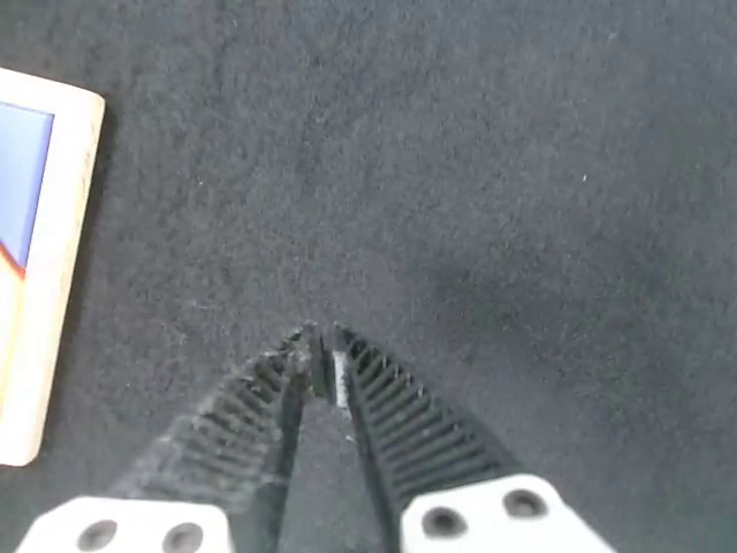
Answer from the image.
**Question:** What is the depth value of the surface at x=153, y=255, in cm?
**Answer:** Roughly 17.8 cm.

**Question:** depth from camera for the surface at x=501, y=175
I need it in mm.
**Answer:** Roughly 192 mm.

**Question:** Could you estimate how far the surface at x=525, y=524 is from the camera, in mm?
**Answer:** Roughly 74 mm.

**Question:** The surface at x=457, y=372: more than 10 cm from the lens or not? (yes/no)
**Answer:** Yes.

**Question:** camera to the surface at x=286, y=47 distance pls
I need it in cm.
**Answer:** Roughly 17.6 cm.

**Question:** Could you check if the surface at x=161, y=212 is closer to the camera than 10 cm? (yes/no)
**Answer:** No.

